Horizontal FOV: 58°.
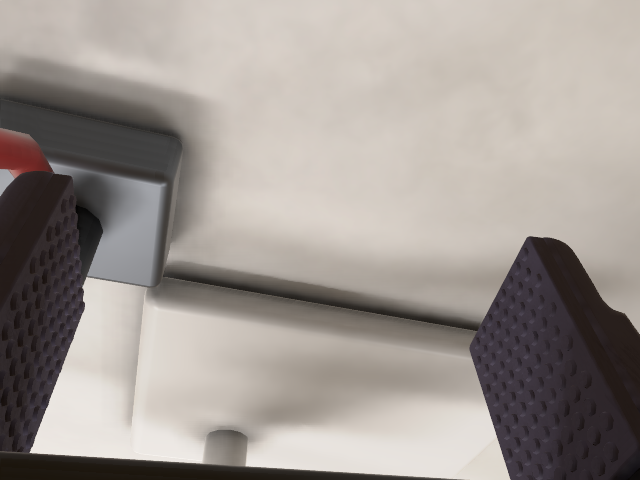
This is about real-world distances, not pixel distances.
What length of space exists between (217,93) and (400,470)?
1.802 feet

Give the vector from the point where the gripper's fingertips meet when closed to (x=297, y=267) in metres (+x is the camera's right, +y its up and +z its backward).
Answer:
(-0.015, -0.017, -0.377)

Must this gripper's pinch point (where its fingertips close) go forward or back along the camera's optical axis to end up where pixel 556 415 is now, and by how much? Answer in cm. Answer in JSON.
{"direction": "back", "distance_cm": 2.3}

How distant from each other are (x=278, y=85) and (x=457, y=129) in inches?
5.04

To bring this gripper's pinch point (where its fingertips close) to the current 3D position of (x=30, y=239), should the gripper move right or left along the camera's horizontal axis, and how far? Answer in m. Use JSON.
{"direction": "left", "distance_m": 0.043}

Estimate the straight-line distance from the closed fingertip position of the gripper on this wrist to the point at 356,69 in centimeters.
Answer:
26.8

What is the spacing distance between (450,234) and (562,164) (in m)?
0.102

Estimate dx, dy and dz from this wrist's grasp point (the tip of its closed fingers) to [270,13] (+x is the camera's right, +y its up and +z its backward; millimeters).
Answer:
(-25, 142, -214)

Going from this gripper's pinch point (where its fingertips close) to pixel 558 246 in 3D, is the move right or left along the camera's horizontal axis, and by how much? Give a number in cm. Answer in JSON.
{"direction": "right", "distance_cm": 5.6}

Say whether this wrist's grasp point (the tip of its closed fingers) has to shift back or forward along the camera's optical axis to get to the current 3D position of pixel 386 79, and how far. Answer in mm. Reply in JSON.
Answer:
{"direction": "forward", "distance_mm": 245}

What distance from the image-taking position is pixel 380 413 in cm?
62.5

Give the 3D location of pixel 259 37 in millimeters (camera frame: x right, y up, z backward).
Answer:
(-37, 124, -356)

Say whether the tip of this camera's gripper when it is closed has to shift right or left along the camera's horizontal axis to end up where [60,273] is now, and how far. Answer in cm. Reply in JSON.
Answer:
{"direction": "left", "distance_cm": 4.5}

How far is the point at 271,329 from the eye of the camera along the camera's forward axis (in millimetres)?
515

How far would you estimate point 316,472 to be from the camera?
66 millimetres

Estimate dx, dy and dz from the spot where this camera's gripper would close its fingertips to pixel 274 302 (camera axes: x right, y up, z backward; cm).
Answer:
(-3.6, -4.9, -38.8)

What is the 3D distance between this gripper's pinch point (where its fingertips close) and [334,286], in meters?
0.397

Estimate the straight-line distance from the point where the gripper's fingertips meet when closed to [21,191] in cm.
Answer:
5.8

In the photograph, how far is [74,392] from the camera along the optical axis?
0.663 meters

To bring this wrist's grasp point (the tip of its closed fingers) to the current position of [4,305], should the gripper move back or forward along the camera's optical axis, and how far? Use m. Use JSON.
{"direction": "back", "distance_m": 0.046}
